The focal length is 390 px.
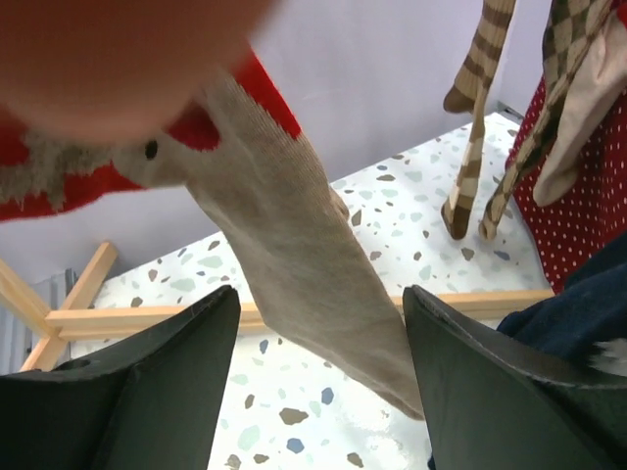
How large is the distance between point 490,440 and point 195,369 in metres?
0.068

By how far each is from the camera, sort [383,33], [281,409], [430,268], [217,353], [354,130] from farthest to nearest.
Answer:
[354,130]
[383,33]
[430,268]
[281,409]
[217,353]

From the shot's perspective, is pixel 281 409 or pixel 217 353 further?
pixel 281 409

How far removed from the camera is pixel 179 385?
0.086 m

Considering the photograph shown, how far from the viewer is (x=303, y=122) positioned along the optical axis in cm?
53.0

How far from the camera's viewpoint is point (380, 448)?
0.328m

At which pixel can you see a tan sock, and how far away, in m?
(295, 235), 0.131 m

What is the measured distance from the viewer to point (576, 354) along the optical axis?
0.115 meters

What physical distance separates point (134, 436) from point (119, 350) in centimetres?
2.0

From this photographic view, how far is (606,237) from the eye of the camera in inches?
11.66

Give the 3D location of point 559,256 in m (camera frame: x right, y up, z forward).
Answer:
(0.235, -0.015, 0.377)

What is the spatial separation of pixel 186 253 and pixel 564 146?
437 mm

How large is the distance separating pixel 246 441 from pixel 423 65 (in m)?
0.532

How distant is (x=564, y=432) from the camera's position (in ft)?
0.173

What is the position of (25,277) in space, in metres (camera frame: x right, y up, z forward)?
(-0.386, -0.048, 0.497)

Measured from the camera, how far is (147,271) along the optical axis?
1.642 feet

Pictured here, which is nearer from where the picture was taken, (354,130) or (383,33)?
(383,33)

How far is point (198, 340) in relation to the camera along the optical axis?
98 mm
